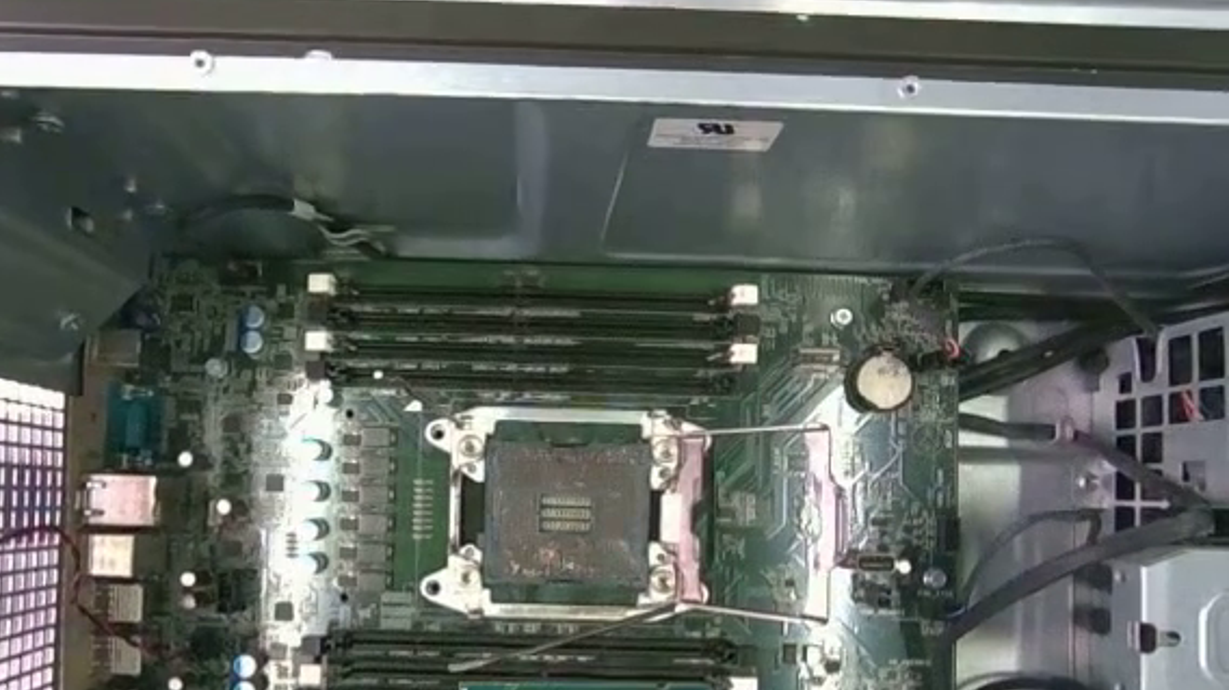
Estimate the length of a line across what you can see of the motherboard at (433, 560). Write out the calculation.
Actual size: about 30.2 cm
Endpoints: (90, 555), (953, 569)
Size in pixels = sqrt((953 - 90)^2 + (569 - 555)^2) = 863 px
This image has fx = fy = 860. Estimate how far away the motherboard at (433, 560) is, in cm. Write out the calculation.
Depth = focal length * actual size / size in pixels = 860 * 30.2 / 863 = 30.1 cm
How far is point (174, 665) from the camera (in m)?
0.306
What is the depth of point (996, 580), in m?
0.325
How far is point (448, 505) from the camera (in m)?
0.310
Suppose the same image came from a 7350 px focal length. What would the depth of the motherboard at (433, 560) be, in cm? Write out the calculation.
Depth = focal length * actual size / size in pixels = 7350 * 30.2 / 863 = 257.2 cm
